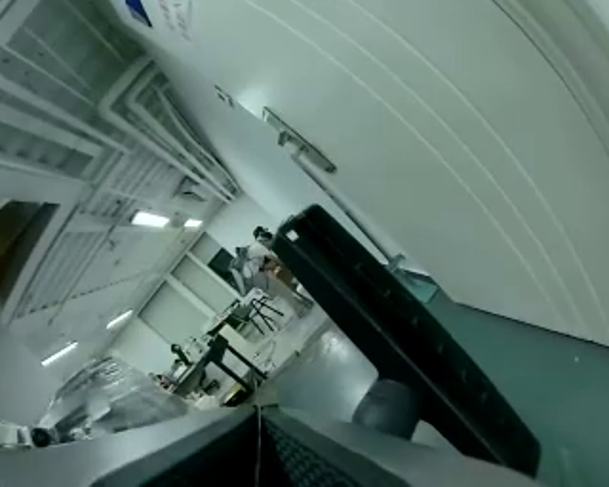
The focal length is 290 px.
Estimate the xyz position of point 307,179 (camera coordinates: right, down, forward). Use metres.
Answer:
(0.020, -0.365, 1.642)

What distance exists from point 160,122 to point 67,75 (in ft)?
3.47

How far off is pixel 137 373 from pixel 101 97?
5.892 ft

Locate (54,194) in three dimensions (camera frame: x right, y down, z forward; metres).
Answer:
(-1.974, -0.422, 1.786)

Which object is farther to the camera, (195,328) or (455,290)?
(195,328)

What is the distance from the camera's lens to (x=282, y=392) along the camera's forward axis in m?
2.05

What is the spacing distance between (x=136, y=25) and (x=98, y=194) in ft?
6.06

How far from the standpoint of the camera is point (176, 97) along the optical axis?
2338mm

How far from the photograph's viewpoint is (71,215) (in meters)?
2.16

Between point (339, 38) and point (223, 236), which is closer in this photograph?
point (339, 38)

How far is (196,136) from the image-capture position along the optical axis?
324.1 cm

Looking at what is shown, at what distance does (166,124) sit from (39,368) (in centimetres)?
266.4

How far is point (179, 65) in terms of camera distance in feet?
4.68

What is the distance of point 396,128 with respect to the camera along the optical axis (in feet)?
2.01

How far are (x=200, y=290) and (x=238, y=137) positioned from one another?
317.2cm

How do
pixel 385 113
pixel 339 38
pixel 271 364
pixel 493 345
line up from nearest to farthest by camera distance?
pixel 339 38, pixel 385 113, pixel 493 345, pixel 271 364

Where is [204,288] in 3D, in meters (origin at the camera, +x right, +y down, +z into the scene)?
(-1.630, 0.733, 4.488)

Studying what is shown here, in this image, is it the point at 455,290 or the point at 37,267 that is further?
the point at 37,267

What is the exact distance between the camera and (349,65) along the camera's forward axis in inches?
21.39

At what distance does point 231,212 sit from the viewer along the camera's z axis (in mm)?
4482

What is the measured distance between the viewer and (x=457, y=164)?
0.56 metres

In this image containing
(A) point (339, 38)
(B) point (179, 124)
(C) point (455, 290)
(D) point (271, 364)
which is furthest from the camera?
(D) point (271, 364)

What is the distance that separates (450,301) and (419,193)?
750 mm
